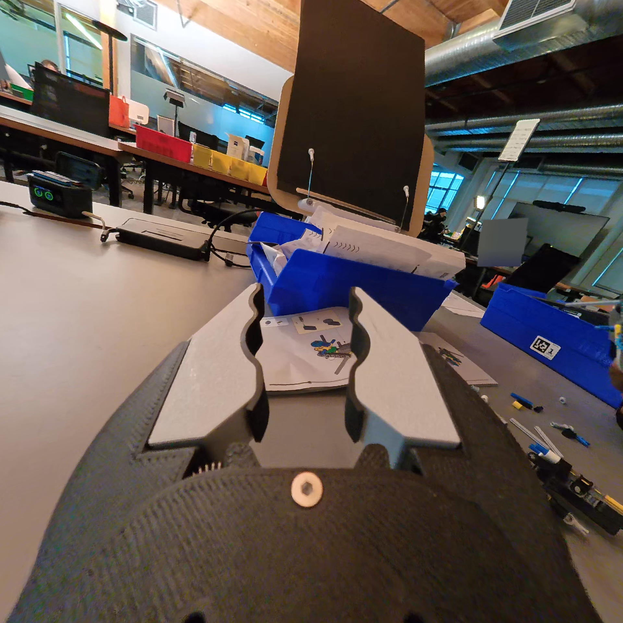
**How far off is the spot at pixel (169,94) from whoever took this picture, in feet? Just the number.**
11

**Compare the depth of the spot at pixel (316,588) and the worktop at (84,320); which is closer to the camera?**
spot at pixel (316,588)

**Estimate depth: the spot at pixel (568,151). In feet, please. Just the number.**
15

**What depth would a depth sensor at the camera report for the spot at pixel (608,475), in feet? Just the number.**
1

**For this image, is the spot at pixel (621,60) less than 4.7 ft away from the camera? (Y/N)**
N

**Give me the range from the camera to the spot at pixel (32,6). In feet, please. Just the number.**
14

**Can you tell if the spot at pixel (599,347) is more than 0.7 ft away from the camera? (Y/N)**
Y

